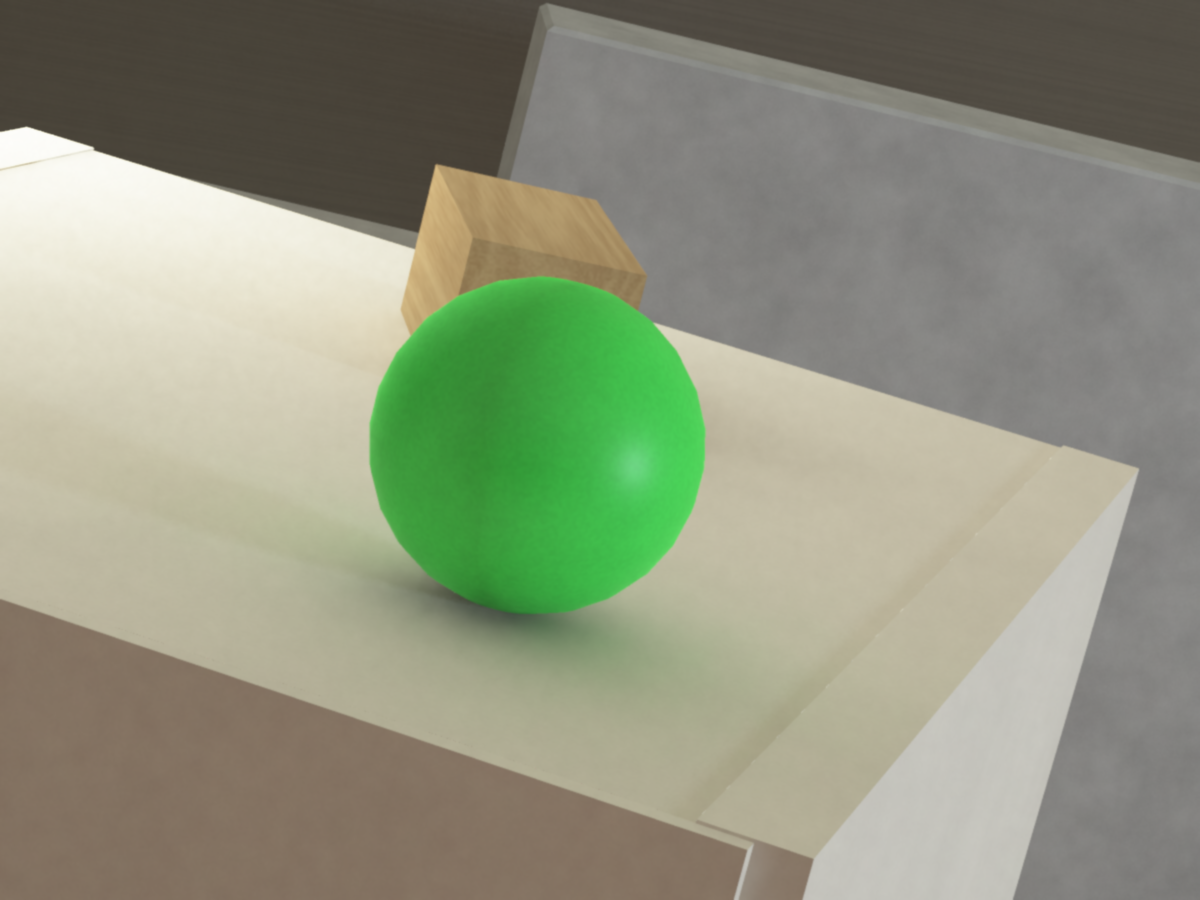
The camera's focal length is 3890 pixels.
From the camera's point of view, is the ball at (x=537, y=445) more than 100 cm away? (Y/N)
N
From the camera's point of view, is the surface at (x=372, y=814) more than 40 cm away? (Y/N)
Y
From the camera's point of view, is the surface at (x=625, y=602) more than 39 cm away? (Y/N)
Y
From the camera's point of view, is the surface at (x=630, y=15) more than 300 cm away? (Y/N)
Y
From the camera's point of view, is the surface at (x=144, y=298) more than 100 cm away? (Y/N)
N
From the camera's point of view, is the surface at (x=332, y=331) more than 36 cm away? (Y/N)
Y
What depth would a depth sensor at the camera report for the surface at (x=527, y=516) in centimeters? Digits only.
53.6
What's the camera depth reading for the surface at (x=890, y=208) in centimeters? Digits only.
264.8
